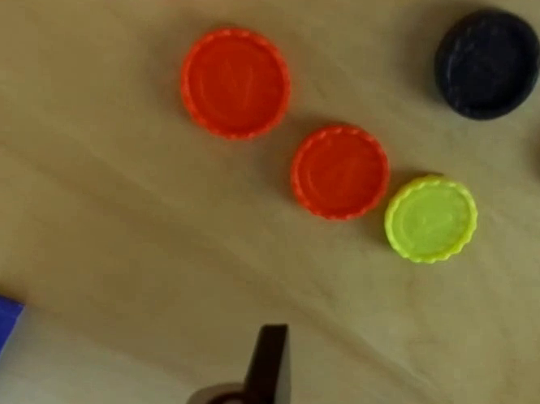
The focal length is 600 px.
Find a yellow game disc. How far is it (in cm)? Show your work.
Pixel: (432, 209)
Endpoints: (386, 229), (476, 209)
Apparent size = sqrt((476 - 386)**2 + (229 - 209)**2) = 92 px
Real size ~ 3.2 cm
Distance from the camera = focal length * real size / apparent size = 600 * 3.2 / 92 = 20.9 cm
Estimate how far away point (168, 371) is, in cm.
23.8
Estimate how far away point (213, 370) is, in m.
0.239
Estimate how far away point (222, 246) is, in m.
0.210
